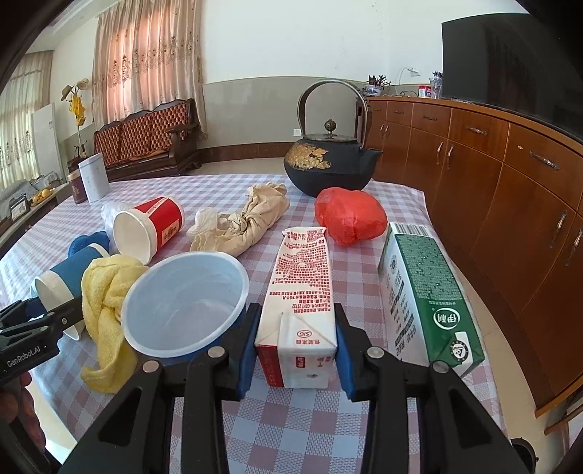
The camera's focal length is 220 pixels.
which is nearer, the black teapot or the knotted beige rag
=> the knotted beige rag
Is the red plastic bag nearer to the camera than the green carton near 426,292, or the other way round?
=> the green carton
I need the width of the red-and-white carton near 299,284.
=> 0.036 metres
